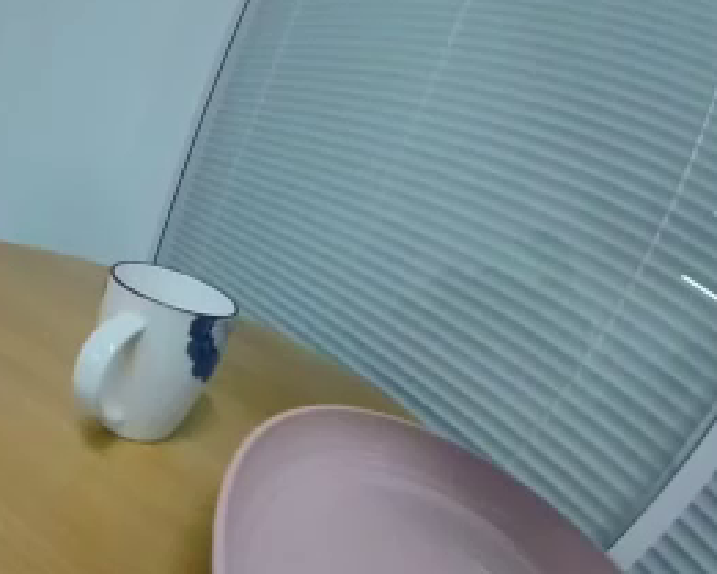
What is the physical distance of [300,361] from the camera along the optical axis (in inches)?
19.50

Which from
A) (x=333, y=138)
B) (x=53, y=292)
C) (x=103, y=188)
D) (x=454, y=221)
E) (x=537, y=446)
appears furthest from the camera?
(x=103, y=188)

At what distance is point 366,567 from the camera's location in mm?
142

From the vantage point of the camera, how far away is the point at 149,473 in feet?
0.641

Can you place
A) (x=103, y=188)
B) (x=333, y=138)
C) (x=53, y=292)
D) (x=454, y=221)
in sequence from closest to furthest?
(x=53, y=292)
(x=454, y=221)
(x=333, y=138)
(x=103, y=188)

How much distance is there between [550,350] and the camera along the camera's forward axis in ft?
1.728

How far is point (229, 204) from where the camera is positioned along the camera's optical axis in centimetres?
90.9

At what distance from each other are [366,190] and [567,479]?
0.514m

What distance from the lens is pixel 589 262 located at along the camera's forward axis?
1.722 ft

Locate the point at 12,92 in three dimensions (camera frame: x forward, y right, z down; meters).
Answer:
(0.738, -0.714, -0.506)

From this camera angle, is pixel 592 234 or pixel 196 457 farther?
pixel 592 234

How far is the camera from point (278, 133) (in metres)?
0.857

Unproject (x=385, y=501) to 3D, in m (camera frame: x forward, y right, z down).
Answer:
(0.176, 0.017, 0.096)

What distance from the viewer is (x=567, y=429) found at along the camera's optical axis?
492 millimetres

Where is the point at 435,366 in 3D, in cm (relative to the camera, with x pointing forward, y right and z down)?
(60.0, 11.1, 10.9)

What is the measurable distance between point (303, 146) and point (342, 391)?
0.526m

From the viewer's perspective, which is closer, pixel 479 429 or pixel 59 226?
pixel 479 429

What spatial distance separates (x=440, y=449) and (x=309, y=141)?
28.03 inches

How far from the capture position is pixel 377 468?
187mm

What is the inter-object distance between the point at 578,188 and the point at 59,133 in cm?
100.7

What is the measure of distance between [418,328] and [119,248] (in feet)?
2.600

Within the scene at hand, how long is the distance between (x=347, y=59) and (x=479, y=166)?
35.0 cm

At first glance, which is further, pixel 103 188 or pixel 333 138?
pixel 103 188
